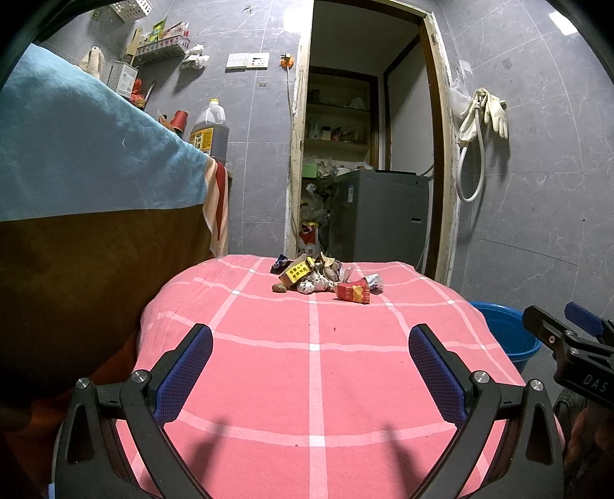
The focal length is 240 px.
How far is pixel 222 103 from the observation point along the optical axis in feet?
2.342

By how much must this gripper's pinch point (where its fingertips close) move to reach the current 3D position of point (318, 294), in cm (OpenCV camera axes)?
(1.5, 1.9, 21.7)

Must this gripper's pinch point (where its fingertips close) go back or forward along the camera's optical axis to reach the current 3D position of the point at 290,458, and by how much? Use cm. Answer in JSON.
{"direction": "back", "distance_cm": 3.1}

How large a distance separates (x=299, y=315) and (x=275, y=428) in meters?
0.149

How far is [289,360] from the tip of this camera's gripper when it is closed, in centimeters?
8.5

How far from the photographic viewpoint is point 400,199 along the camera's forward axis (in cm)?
125.9

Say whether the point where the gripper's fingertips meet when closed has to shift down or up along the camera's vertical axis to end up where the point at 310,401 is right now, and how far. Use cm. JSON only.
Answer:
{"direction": "down", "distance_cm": 7.0}

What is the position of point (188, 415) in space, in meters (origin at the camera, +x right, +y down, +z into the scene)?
(-0.081, 0.107, 0.118)

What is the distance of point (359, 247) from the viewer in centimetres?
127.1

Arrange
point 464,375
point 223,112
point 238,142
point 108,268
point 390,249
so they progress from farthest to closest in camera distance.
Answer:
point 390,249 → point 238,142 → point 223,112 → point 108,268 → point 464,375

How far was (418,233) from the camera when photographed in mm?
1323

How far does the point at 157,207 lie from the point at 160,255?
0.247 ft

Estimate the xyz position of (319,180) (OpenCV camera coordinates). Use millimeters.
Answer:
(85, -623, 1814)

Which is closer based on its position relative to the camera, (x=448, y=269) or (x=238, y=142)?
(x=238, y=142)

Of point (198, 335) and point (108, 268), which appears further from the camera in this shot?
point (108, 268)

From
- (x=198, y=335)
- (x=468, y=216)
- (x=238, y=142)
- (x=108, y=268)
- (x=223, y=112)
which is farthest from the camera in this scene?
(x=468, y=216)

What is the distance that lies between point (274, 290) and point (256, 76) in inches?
33.51

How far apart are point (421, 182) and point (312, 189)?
0.853m

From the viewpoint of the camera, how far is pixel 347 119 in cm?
196.5

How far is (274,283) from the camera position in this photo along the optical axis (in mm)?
375

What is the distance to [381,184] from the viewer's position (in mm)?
1217

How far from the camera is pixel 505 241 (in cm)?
70.9

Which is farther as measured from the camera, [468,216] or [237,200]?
[468,216]

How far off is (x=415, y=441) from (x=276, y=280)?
0.319 metres

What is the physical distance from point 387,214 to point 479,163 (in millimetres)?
596

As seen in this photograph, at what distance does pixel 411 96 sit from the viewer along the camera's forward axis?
1.362 m

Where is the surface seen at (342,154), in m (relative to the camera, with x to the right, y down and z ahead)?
(0.316, -0.979, 2.045)
